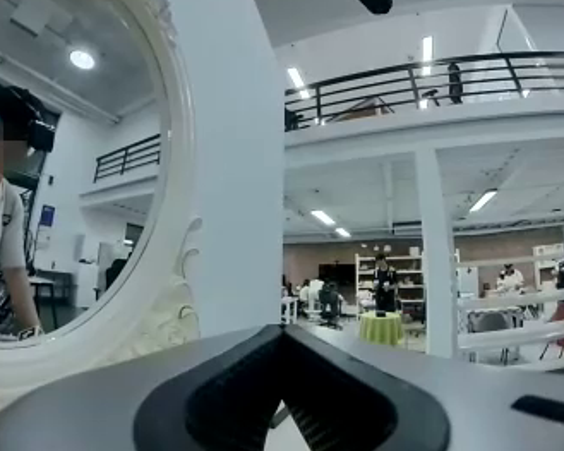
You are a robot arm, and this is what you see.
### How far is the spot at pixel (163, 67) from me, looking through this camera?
It's roughly 0.419 m from the lens.

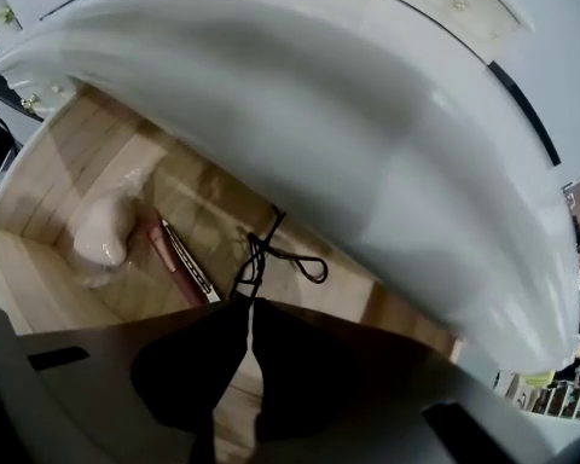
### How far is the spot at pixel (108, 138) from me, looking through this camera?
It's roughly 0.101 m from the lens.

